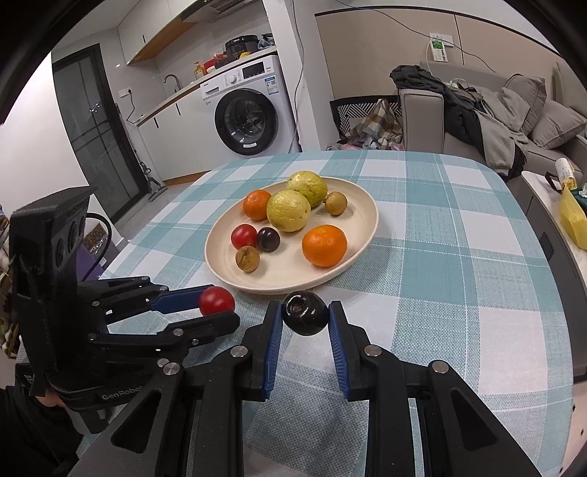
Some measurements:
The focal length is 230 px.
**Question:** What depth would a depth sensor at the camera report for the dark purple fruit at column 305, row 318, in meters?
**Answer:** 0.117

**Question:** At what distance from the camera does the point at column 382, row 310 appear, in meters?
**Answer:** 0.177

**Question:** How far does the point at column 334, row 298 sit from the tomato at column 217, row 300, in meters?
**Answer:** 0.101

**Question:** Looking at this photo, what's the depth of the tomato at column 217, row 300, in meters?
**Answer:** 0.167

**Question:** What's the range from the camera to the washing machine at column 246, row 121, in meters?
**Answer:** 1.435

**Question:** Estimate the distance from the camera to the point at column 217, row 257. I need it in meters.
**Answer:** 0.252

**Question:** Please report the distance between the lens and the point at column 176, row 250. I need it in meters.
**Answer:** 0.315

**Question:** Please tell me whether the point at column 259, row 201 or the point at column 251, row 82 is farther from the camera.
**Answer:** point at column 251, row 82

